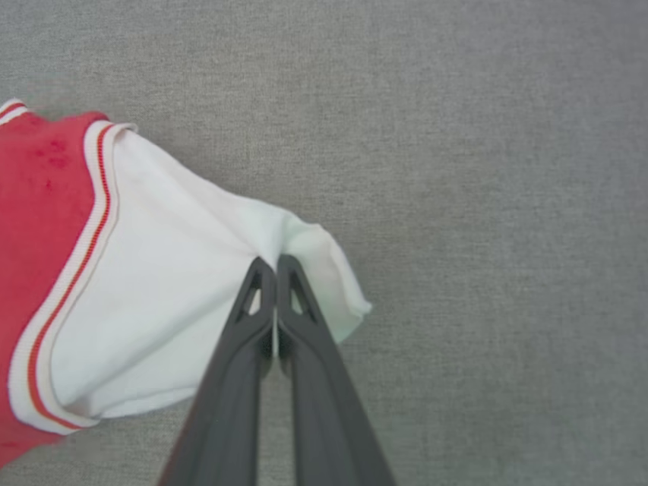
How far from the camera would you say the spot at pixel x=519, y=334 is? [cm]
18.0 cm

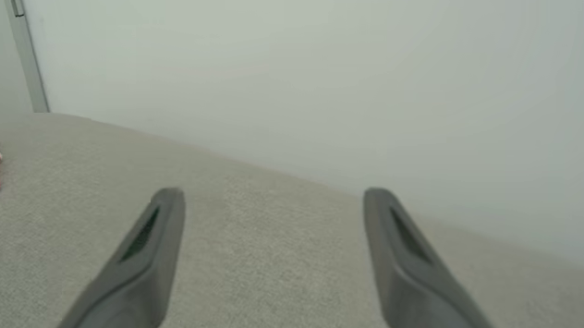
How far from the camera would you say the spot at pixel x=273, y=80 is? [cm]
63.8 cm

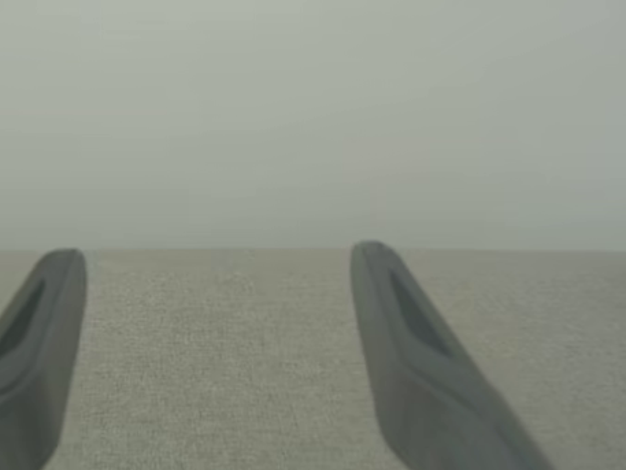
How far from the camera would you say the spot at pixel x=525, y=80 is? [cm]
64.7 cm

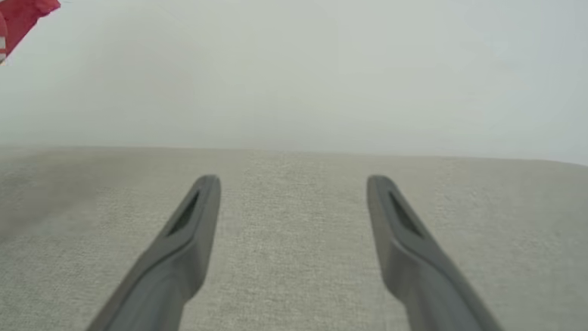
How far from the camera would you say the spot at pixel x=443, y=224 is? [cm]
32.5 cm

